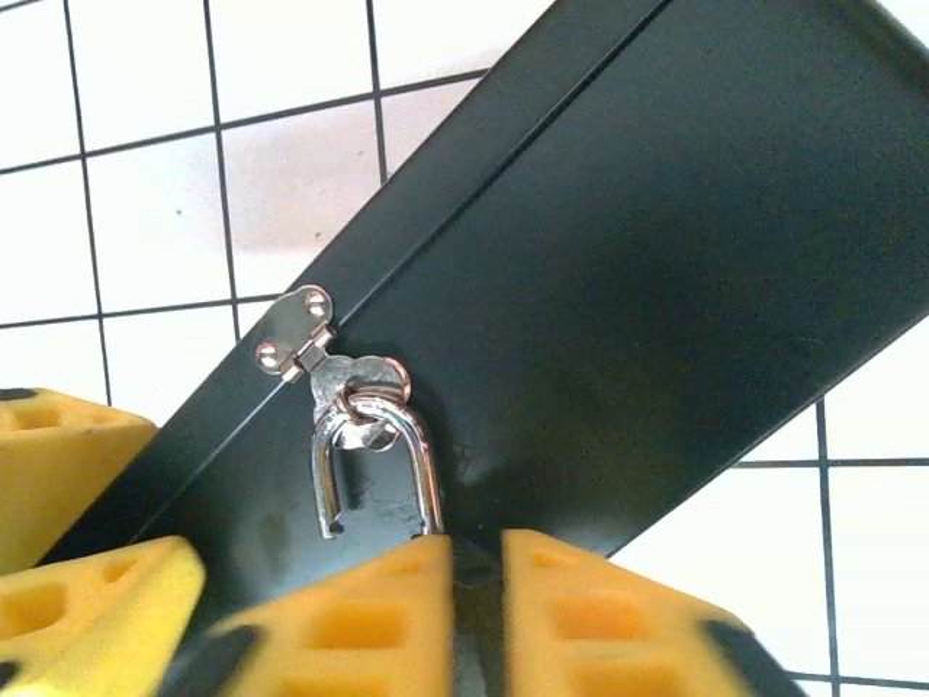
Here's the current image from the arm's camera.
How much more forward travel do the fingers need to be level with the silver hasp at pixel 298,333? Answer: Roughly 4.2 centimeters ahead of the tips.
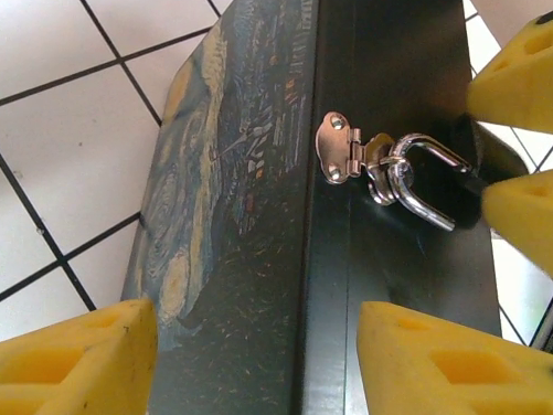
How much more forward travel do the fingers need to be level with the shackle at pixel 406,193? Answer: Roughly 4.2 centimeters ahead of the tips.
